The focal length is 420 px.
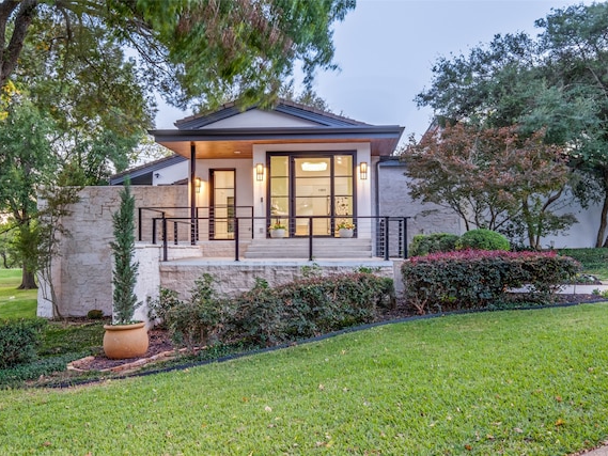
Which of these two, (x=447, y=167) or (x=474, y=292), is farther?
(x=447, y=167)

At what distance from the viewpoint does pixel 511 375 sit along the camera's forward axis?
3.76 meters

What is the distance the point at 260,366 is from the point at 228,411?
139 centimetres

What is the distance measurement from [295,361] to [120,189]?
287 inches

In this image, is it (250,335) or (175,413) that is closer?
(175,413)

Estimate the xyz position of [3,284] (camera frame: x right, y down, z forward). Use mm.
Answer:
(-14210, 2682, 19949)

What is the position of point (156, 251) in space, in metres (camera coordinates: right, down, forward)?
(-2.93, 0.47, 8.32)

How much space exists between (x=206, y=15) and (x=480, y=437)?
4.43m

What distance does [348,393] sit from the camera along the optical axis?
3642 mm

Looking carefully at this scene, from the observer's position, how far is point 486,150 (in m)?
10.9

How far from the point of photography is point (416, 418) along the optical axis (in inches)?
122

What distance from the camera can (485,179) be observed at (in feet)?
31.9

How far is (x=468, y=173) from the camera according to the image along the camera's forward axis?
10058 millimetres

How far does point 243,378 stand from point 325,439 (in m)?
1.68

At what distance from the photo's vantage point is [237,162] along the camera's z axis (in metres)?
12.7

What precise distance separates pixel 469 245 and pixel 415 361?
493cm

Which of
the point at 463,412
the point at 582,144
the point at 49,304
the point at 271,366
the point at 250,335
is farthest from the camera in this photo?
the point at 582,144

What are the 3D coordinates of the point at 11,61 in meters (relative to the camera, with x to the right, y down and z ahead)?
(-5.06, -2.88, 7.28)

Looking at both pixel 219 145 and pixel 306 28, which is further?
pixel 219 145

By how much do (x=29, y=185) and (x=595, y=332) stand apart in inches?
706

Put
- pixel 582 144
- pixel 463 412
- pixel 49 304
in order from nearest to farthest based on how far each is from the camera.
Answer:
pixel 463 412
pixel 49 304
pixel 582 144

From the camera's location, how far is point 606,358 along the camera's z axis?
399 cm

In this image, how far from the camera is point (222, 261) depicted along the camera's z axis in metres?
8.73
